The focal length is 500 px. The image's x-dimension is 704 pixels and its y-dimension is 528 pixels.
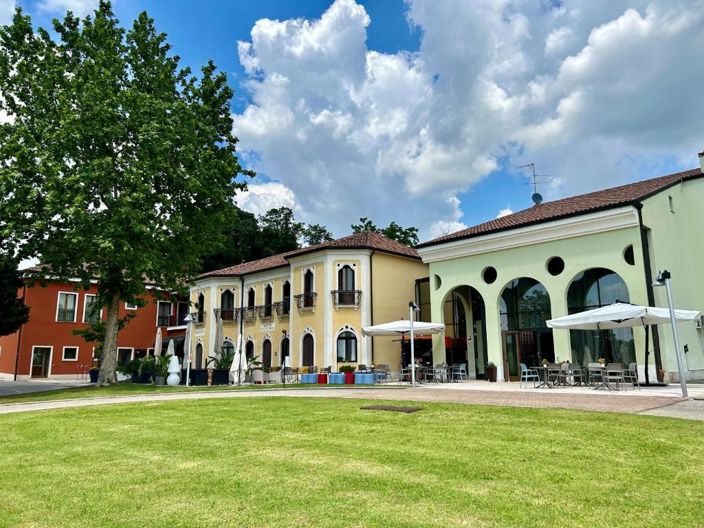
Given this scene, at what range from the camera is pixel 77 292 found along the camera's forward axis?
37.4 metres

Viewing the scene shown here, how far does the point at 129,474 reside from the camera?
17.6 feet

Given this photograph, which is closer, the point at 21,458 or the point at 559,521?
the point at 559,521

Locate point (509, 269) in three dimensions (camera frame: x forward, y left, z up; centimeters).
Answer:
(2247, -710, -23)

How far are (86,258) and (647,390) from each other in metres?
20.5

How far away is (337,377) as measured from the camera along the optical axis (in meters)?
22.7

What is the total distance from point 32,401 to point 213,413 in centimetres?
889

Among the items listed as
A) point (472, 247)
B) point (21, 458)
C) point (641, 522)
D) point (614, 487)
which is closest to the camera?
point (641, 522)

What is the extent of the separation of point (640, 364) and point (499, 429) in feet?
43.7

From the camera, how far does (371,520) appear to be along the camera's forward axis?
3740 mm

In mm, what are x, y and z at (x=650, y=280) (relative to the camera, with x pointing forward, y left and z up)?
(18469, -11096, -626)

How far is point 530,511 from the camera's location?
3934mm

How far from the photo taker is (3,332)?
82.4 feet

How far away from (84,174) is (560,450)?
689 inches

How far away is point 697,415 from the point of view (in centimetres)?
924

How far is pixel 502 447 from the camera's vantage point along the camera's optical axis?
6.34 meters

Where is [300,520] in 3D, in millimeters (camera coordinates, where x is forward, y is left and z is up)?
(3803, 392, -1959)

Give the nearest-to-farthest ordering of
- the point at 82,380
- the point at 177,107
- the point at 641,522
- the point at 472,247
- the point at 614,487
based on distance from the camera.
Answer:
the point at 641,522
the point at 614,487
the point at 177,107
the point at 472,247
the point at 82,380

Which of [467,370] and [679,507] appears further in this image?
[467,370]

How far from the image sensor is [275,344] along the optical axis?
3158cm

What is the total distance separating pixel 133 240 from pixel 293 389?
835cm

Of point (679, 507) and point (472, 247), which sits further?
point (472, 247)

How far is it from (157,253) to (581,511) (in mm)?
18409
